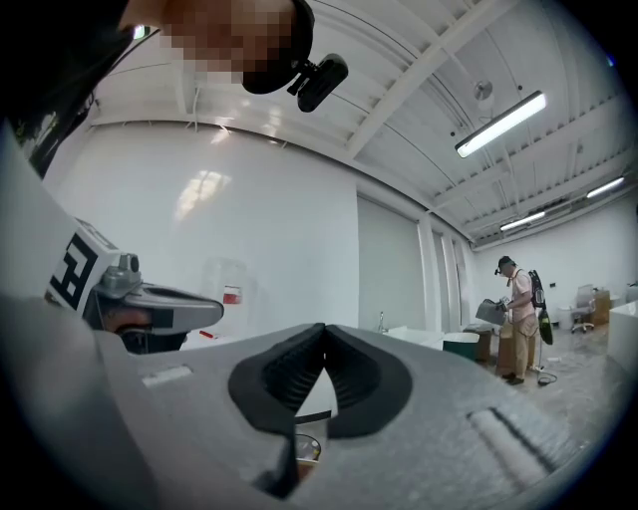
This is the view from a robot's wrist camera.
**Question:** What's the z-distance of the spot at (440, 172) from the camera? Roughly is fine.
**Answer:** About 6 ft.

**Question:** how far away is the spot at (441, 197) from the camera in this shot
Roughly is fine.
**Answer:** About 7 ft.

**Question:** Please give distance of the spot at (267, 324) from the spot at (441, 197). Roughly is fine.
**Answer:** About 10 ft.

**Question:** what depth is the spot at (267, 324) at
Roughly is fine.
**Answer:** About 3 ft.

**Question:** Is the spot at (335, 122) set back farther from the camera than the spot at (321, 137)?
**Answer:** No.

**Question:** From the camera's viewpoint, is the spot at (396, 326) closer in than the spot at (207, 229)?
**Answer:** No.

